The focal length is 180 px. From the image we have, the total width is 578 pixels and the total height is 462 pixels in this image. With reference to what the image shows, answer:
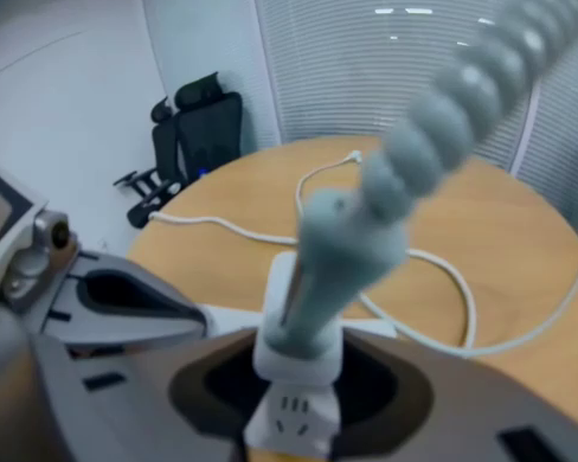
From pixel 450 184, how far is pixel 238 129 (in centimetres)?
98.7

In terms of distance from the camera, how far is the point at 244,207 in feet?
1.034

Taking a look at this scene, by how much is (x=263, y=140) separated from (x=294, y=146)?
1.543ft

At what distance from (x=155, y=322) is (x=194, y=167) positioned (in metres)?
1.212

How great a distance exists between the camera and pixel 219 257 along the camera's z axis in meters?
0.226

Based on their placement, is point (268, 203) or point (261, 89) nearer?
point (268, 203)

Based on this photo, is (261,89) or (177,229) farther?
(261,89)

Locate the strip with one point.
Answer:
[294,417]

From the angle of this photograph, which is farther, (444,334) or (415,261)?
(415,261)

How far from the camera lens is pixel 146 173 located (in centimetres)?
98.4

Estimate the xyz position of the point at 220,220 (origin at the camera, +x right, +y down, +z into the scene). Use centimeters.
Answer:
(-11.3, -1.7, 28.7)

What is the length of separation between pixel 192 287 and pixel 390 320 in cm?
21.2

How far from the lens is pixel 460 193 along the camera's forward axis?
252 mm

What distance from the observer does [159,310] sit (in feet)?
0.329

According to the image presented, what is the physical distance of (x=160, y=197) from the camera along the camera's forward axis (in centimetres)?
115.4

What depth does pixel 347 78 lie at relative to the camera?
56.3cm

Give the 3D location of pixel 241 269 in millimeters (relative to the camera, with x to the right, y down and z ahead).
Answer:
(-57, 45, 203)

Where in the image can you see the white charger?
[295, 370]

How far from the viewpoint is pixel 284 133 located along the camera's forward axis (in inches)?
34.93
